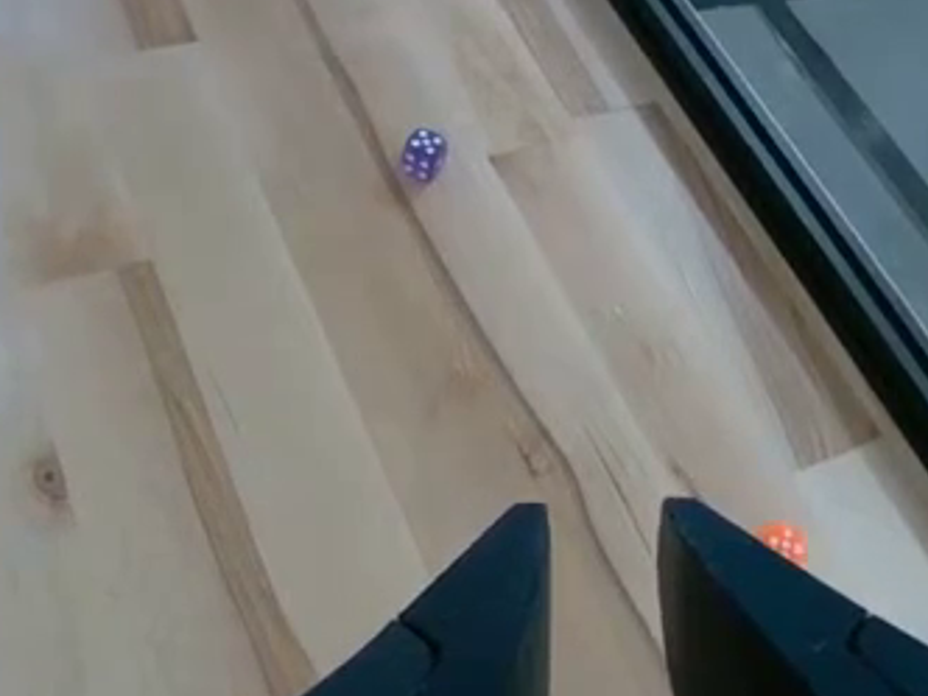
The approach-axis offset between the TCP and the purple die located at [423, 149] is 252 mm.
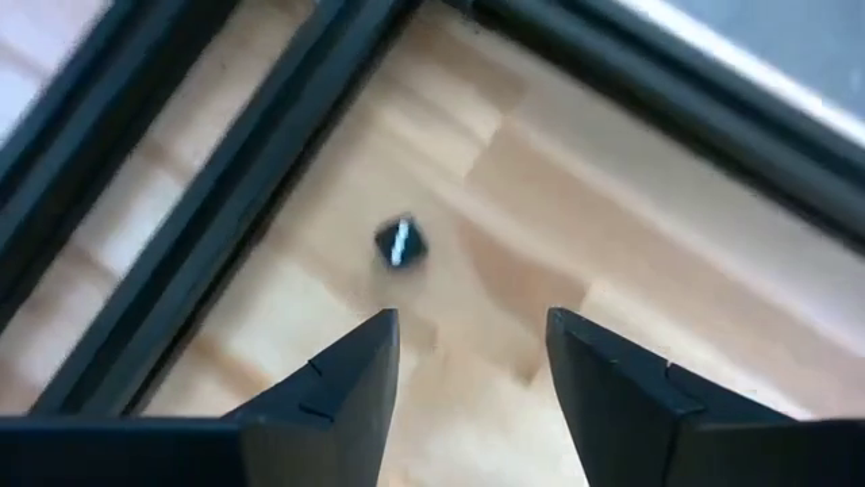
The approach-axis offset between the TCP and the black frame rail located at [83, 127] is 41 mm.
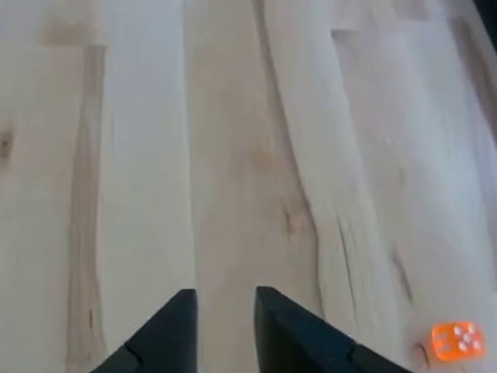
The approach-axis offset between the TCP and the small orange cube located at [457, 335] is 63 mm.
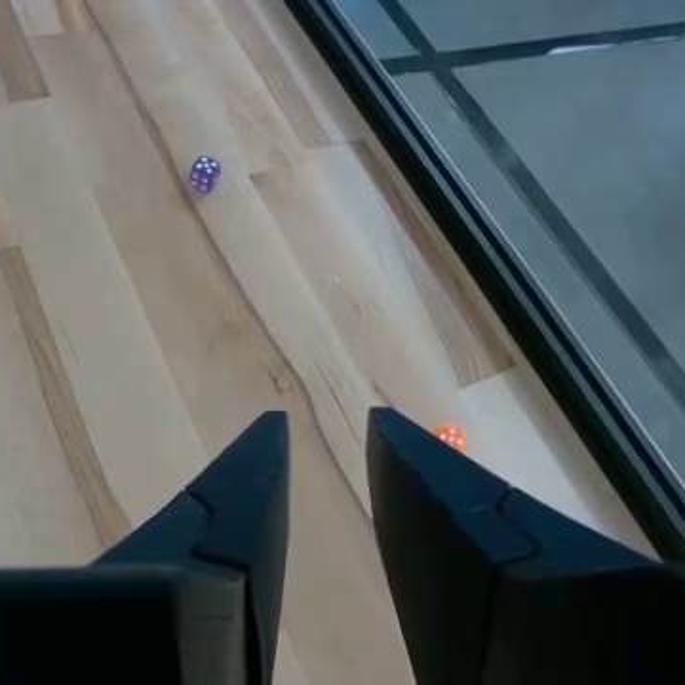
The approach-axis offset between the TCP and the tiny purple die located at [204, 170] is 251 mm.
